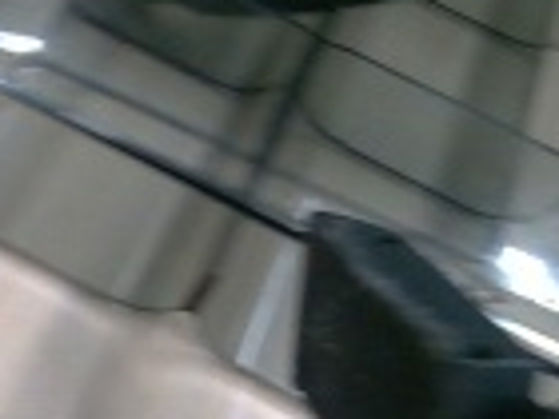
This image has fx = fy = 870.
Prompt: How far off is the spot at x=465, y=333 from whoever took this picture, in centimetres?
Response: around 8.2 centimetres

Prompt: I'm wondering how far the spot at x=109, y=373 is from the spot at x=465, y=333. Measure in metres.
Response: around 0.089 metres

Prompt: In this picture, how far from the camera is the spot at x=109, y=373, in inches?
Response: around 6.1 inches

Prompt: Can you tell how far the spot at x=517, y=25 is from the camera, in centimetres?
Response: around 24.5 centimetres

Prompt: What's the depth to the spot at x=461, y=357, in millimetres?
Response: around 78 millimetres

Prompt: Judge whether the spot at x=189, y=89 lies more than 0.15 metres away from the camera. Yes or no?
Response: yes

